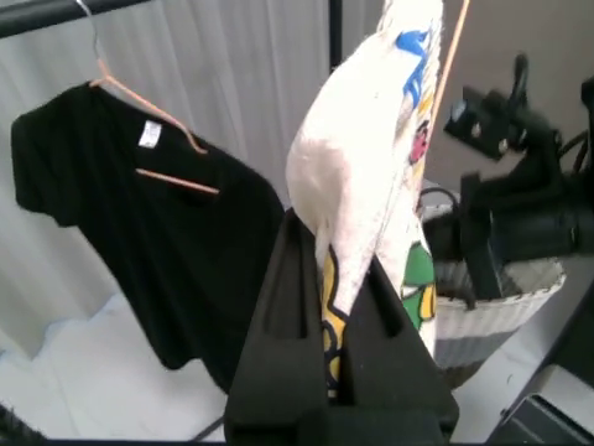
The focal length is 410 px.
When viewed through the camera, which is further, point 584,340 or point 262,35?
point 262,35

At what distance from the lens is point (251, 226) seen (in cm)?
53.1

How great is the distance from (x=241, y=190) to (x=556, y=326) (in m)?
1.25

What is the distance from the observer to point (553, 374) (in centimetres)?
47.9

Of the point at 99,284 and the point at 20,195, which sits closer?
the point at 20,195

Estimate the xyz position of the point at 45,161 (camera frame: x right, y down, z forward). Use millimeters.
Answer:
(-369, -90, 574)

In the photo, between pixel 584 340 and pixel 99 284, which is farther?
pixel 99 284

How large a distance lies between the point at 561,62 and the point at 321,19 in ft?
2.74

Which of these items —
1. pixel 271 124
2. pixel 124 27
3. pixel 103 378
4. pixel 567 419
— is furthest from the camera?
pixel 271 124

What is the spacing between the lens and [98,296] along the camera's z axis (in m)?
1.48

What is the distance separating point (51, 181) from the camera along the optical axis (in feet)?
1.95

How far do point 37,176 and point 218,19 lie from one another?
0.86 metres

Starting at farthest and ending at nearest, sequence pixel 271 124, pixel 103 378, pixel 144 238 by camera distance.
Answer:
pixel 271 124, pixel 103 378, pixel 144 238

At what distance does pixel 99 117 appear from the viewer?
491 mm

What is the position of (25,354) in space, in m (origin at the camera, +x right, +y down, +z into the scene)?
(-0.929, 0.451, 1.331)

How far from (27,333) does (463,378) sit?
1394 millimetres

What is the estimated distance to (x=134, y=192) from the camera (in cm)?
55.7

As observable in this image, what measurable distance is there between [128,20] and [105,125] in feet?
2.51

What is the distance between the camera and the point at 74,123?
0.51 meters

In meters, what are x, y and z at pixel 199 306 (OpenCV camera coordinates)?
(-0.167, 0.144, 0.687)

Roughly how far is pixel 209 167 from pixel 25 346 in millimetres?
1263

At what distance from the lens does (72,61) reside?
1.04 meters

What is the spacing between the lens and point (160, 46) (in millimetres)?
1170
